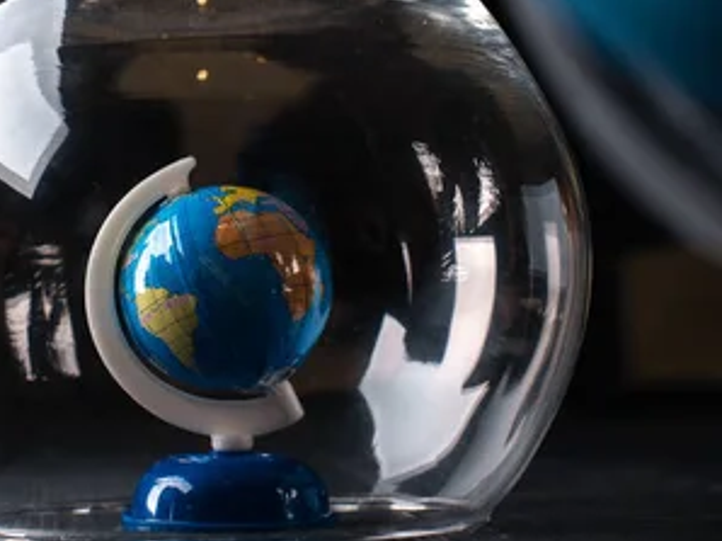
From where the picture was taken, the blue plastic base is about 27 inches away.
